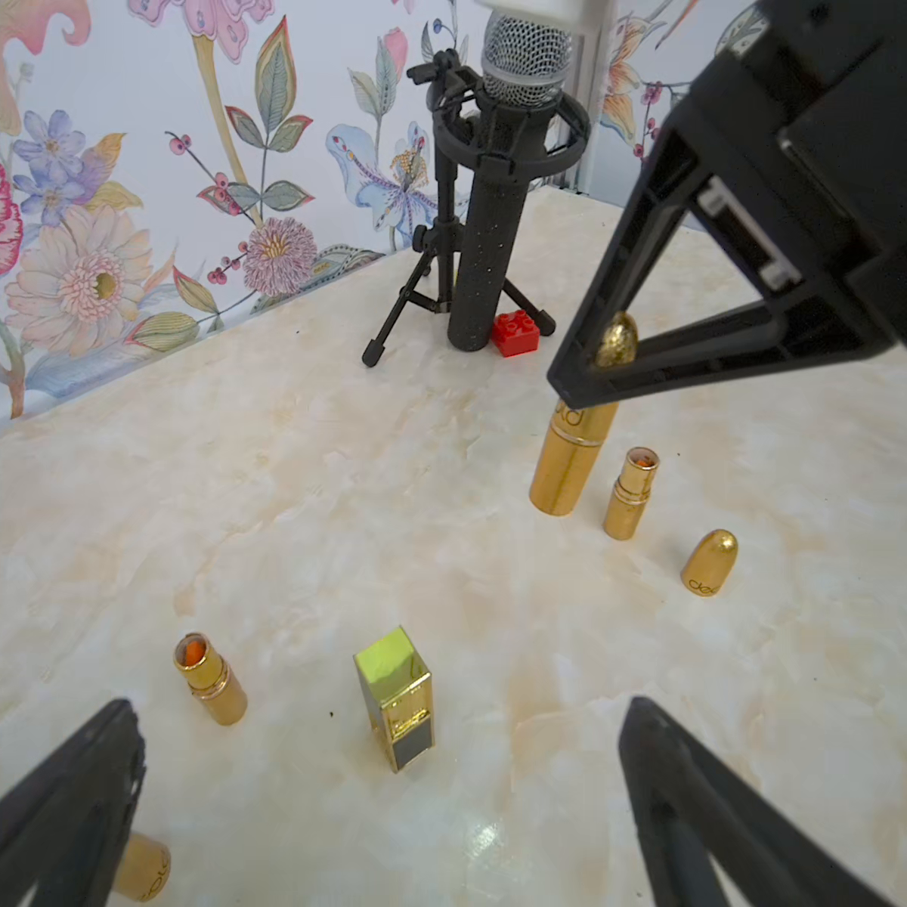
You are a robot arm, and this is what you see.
**Question:** Project the fingertip-to-shiny gold cylindrical lipstick tube @ 210,678 vector onto the approach axis: how long is it?
**Answer:** 0.098 meters

**Question:** What left-right shift would put the TCP in line with the shiny gold cylindrical lipstick tube @ 210,678?
**Answer:** left: 0.078 meters

